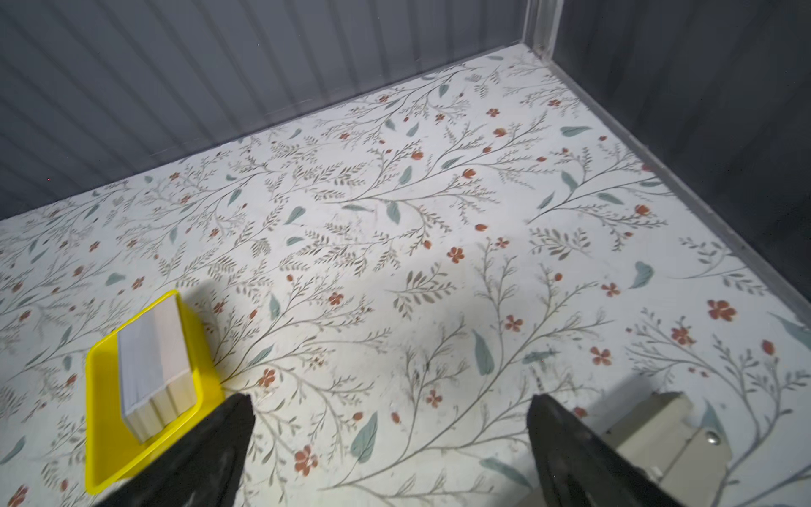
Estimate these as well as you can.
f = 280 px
- the tray at x=101, y=439 left-right relation to gripper: left
- the tray at x=101, y=439 forward distance from tips along the gripper's pointing direction (mm): 79
- TCP approach offset of the cards at x=153, y=360 (mm): 111
- sideways offset of the cards at x=153, y=360 from fingertips (mm): left: 204
- wrist cam up-down from the gripper axis to the tray at x=101, y=439 (mm): down: 147
